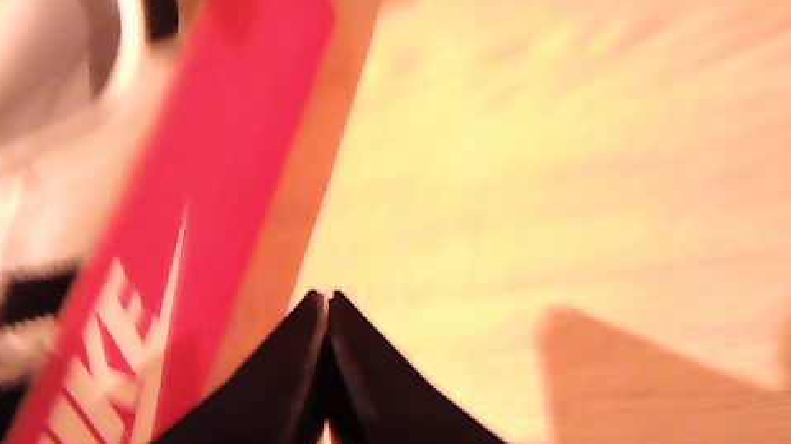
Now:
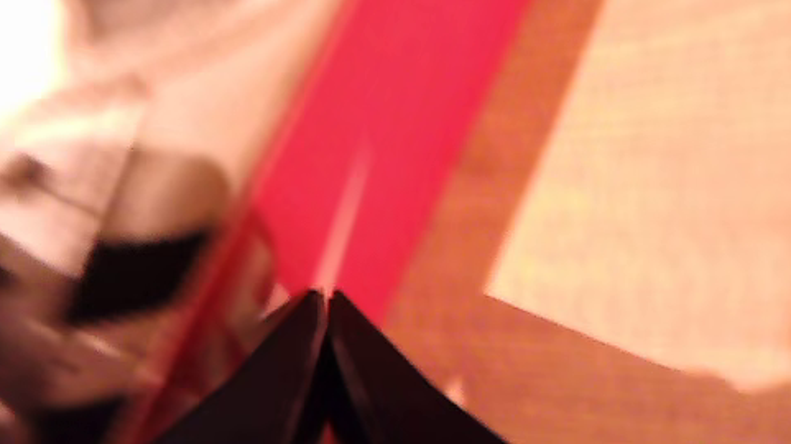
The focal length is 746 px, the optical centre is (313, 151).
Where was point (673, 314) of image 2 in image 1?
[411, 284]
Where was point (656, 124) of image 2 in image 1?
[394, 165]
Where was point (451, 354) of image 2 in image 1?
hidden
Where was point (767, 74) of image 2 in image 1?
[455, 125]
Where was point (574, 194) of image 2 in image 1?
[348, 219]
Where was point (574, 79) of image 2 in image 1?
[343, 144]
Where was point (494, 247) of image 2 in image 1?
[300, 262]
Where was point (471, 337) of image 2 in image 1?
hidden
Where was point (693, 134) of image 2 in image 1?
[415, 168]
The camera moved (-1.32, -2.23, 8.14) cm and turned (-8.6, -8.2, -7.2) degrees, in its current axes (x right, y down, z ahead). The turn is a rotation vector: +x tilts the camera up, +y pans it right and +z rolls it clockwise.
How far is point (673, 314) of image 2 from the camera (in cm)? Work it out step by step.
Same point in image 1: (411, 284)
Lens distortion: small
Corrected for the turn = (411, 284) rotated by (8.6, 8.2, 7.2) degrees = (509, 191)
Parallax in x = 509 - 673 = -164 px
Pixels from centre = 509 - 313 = 196 px
Depth = (focal length · move right - pixels from centre · move ahead) / parallax = (746 · (-1.32) - 196 · 8.14) / (-164) = (-984.72 - 1595.44) / (-164) = -2580.16 / (-164) = 15.7 cm
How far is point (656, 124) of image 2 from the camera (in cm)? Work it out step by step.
Same point in image 1: (394, 165)
Lens distortion: small
Corrected for the turn = (394, 165) rotated by (8.6, 8.2, 7.2) degrees = (510, 69)
Parallax in x = 510 - 656 = -146 px
Pixels from centre = 510 - 313 = 197 px
Depth = (focal length · move right - pixels from centre · move ahead) / parallax = (746 · (-1.32) - 197 · 8.14) / (-146) = (-984.72 - 1603.58) / (-146) = -2588.3 / (-146) = 17.7 cm
